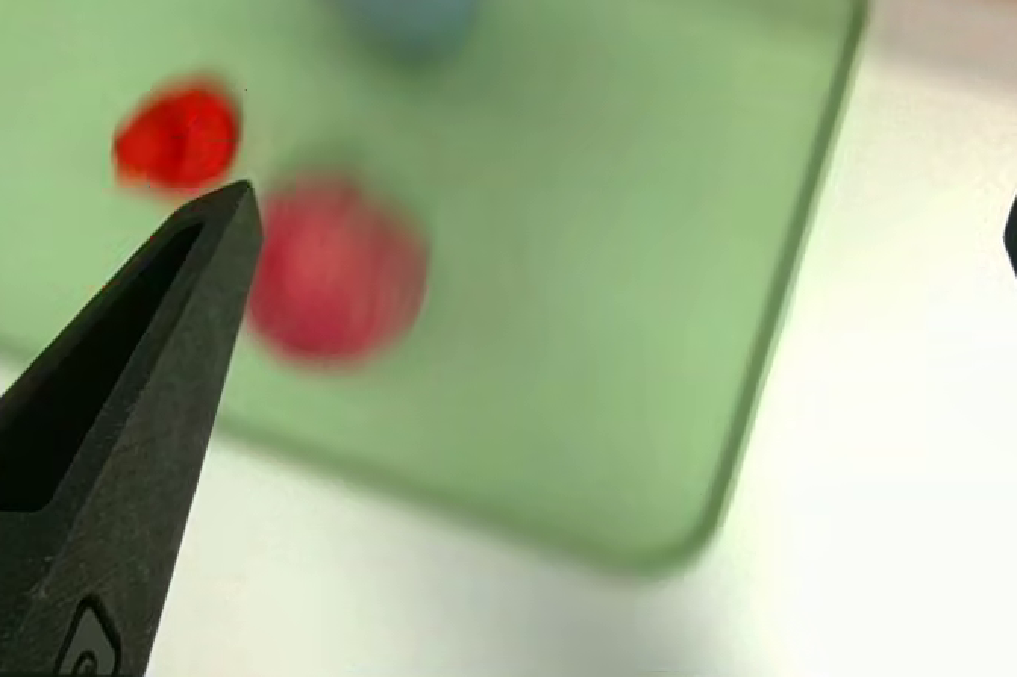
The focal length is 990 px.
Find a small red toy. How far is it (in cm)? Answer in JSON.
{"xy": [178, 144], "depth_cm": 39.4}
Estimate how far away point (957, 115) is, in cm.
39.3
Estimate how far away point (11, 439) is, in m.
0.08
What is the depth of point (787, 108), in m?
0.40
